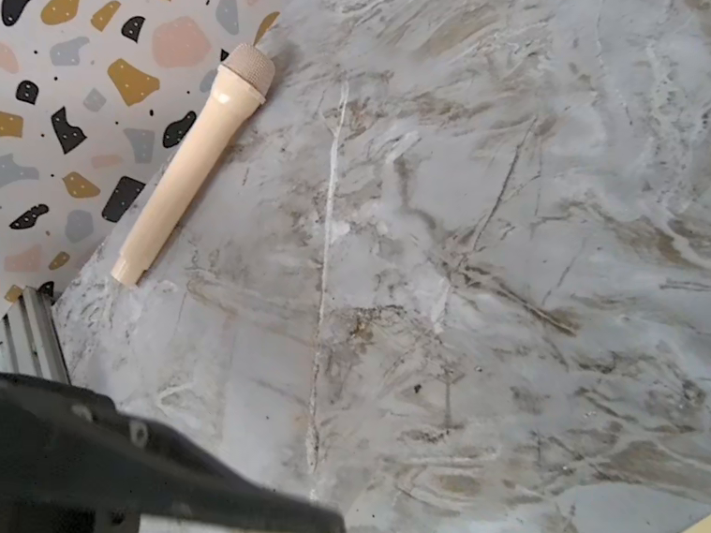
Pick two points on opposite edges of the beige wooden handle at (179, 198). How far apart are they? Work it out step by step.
Real size ≈ 23.1 cm
Endpoints: (133, 284), (260, 50)
Size in pixels = √((260 - 133)² + (284 - 50)²) = 266 px
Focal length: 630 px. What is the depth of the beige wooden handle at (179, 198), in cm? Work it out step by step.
Depth = focal length × real size / size in pixels = 630 × 23.1 / 266 = 54.7 cm
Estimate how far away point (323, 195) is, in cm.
49.2
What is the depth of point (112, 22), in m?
0.635
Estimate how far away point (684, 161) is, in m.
0.334
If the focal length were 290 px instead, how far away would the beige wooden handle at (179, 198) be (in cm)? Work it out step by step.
Depth = focal length × real size / size in pixels = 290 × 23.1 / 266 = 25.2 cm
